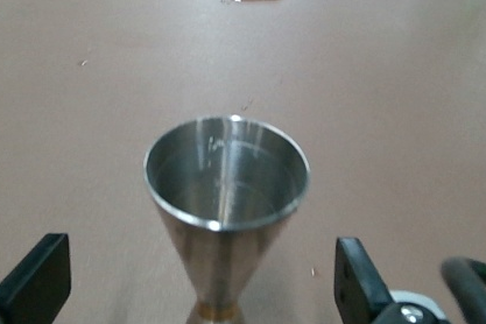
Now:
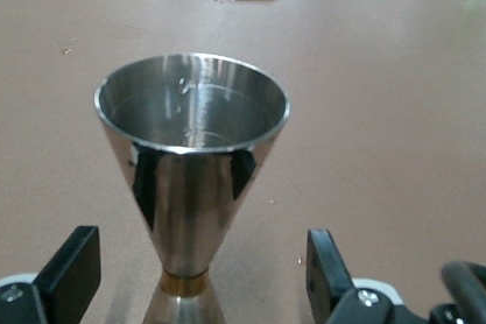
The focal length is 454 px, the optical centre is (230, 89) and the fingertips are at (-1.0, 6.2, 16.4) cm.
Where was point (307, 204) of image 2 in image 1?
[318, 215]
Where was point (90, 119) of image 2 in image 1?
[110, 135]
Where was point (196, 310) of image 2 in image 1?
out of view
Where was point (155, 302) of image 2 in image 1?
out of view
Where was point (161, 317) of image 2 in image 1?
out of view
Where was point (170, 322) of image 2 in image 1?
out of view
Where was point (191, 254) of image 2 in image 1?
[225, 291]
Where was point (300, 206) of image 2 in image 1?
[311, 218]
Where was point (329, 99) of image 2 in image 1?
[336, 106]
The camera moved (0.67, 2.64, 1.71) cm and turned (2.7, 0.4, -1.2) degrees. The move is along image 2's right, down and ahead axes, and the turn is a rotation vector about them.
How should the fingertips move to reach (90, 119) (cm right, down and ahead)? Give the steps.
Same point in image 1: (110, 135)
Lens distortion: small
Without the rotation = (110, 135) rotated by (-2.7, -0.4, 1.2) degrees = (105, 154)
Disparity in y = 154 - 119 = 35 px
Pixels from centre = 154 - 89 = 65 px
Depth = (focal length * move down - pixels from centre * move ahead) / disparity = (454 * 2.64 - 65 * 1.71) / 35 = (1198.56 - 111.15) / 35 = 1087.41 / 35 = 31.1 cm
Right of the camera = (x - centre x) * depth / focal length = (90 - 230) * 31.1 / 454 = -9.6 cm
Down from the camera = (y - centre y) * depth / focal length = (119 - 89) * 31.1 / 454 = 2.1 cm
Offset = (right, down, depth) - fingertips = (-9.6, 2.1, 31.1) - (-1.0, 6.2, 16.4) = (-8.6, -4.1, 14.7) cm
Would the fingertips close on that exact spot? no
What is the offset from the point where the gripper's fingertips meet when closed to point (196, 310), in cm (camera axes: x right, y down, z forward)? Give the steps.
Same point in image 1: out of view, so can't triangulate
Depth ~ 14.6 cm
Right of the camera = (x - centre x) * depth / focal length = (196 - 230) * 14.6 / 454 = -1.1 cm
Down from the camera = (y - centre y) * depth / focal length = (310 - 89) * 14.6 / 454 = 7.1 cm
Offset = (right, down, depth) - fingertips = (-1.1, 7.1, 14.6) - (-1.0, 6.2, 16.4) = (-0.1, 0.9, -1.8) cm
Would the fingertips close on that exact spot? yes
